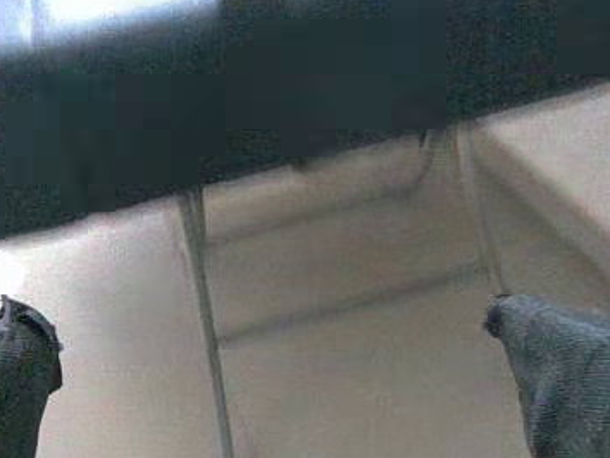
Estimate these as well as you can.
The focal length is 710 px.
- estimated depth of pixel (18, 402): 82 mm
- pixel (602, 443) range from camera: 80 mm
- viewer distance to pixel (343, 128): 377 mm
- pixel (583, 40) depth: 386 mm
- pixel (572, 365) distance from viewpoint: 87 mm
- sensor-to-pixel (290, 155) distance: 378 mm
